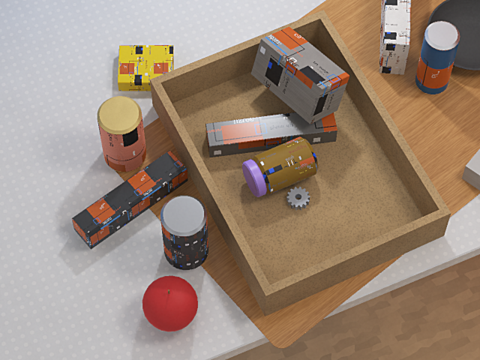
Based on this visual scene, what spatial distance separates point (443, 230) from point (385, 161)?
151 mm

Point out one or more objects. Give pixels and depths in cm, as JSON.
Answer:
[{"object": "box", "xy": [142, 65], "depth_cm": 212.5}]

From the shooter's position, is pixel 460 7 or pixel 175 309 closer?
pixel 175 309

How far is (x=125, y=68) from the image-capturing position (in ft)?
6.96

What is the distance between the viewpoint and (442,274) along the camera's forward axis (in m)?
2.87

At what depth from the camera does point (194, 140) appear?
2.08 m

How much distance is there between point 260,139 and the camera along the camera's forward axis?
204.5 centimetres

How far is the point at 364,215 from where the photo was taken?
79.66 inches

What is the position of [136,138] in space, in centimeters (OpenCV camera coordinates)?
(-15.4, -6.2, 198.6)

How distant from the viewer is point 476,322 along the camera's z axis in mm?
2821

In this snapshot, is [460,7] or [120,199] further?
[460,7]

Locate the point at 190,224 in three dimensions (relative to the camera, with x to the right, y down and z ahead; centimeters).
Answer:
(-7.0, 6.3, 188.2)

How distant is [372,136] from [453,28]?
0.21 metres

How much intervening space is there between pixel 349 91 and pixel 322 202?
198mm

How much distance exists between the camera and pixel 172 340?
1.93 m

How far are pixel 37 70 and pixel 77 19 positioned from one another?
0.384 feet

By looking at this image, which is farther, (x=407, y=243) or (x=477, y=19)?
(x=477, y=19)

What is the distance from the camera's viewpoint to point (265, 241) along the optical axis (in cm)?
200.2
